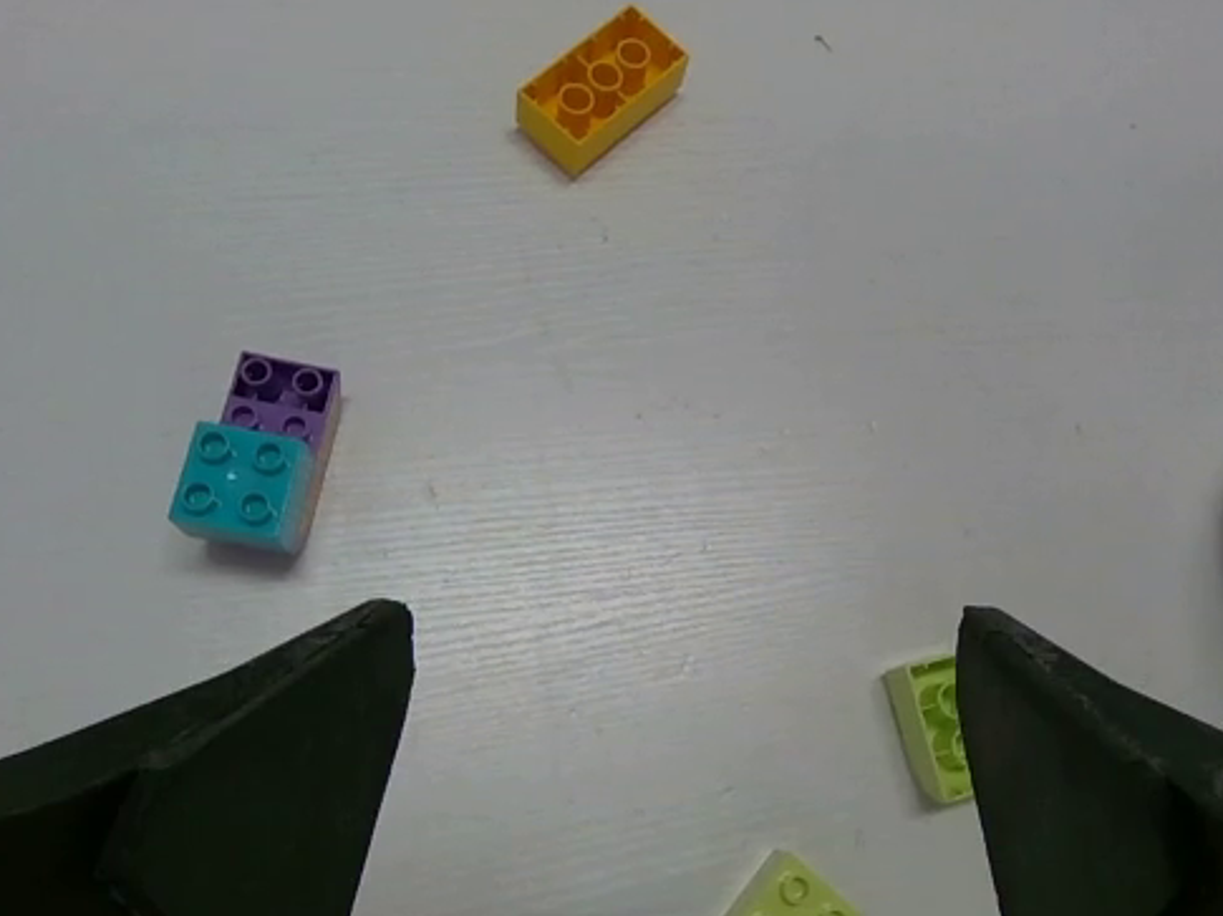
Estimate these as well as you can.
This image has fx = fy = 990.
Sorting the square cyan brick seen at x=245, y=485 and the orange brick seen at x=601, y=87 by pixel x in descending order, which comes first, the square cyan brick seen at x=245, y=485 or the orange brick seen at x=601, y=87? Answer: The orange brick.
If someone meant to list the square cyan brick seen at x=245, y=485 and the orange brick seen at x=601, y=87 from left to right but mistakenly went right to left, which would they name first, the square cyan brick seen at x=245, y=485 or the orange brick seen at x=601, y=87? Answer: The orange brick.
